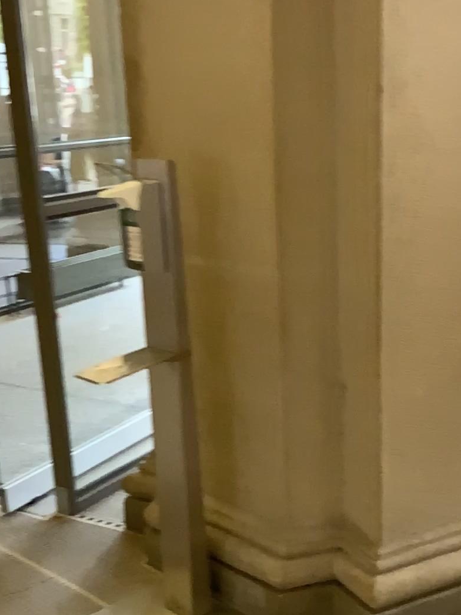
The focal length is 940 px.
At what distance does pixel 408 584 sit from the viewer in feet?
8.35

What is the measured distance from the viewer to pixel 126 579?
300 cm

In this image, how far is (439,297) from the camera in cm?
248

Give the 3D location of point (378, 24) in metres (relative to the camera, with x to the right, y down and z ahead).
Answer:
(0.35, -0.67, 2.26)

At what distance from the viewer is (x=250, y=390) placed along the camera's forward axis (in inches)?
104

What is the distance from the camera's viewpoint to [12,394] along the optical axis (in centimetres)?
484

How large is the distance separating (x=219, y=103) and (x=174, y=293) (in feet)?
1.72

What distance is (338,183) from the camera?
8.10 feet

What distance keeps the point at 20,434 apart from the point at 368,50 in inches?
108

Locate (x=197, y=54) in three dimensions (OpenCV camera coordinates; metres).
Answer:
(-0.09, -0.68, 2.57)

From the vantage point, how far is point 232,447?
109 inches

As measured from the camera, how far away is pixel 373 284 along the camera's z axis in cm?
240

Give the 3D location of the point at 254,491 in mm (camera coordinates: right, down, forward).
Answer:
(70, 539, 2711)

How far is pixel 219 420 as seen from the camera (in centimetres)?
281
